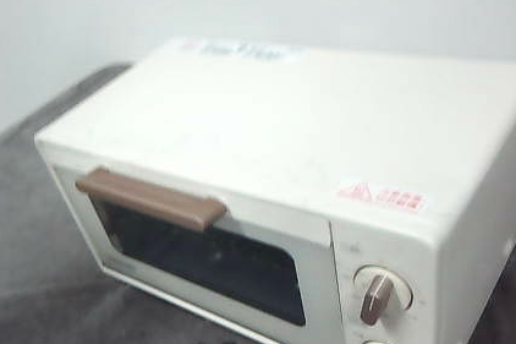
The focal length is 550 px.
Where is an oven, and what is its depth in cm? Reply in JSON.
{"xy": [301, 172], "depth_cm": 36.2}
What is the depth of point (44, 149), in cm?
50.3
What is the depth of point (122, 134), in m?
0.460
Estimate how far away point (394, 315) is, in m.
0.349
